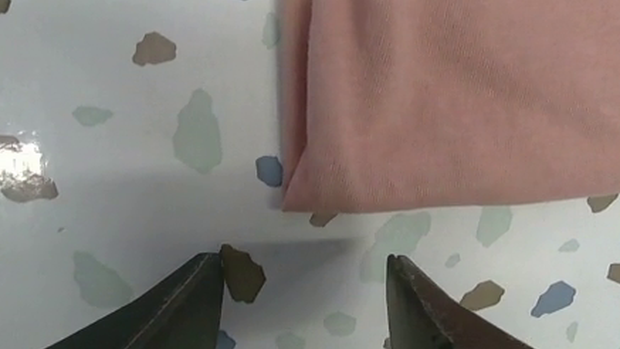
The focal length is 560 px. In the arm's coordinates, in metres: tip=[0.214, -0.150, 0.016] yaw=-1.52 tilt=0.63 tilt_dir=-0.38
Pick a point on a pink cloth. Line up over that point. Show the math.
Pink cloth: pixel (529, 14)
Where the gripper would land: (292, 250)
Offset right in the picture ≈ 0.071 m
Offset up in the picture ≈ 0.065 m
Picture right, in the arm's axes = (cos(yaw), sin(yaw)) = (cos(-1.52), sin(-1.52)) = (0.051, -0.999)
Picture up, in the arm's axes = (-sin(yaw), cos(yaw)) = (0.999, 0.051)
Move = offset right × picture right + offset up × picture up = 0.071 × (0.051, -0.999) + 0.065 × (0.999, 0.051) = (0.069, -0.068) m
New position = tip + move = (0.214, -0.150) + (0.069, -0.068) = (0.283, -0.218) m
Distance to move = √(0.069² + (-0.068)²) = 0.097 m
Lined up to begin with (within 0.02 m)? 0.097 ≥ 0.02, so no
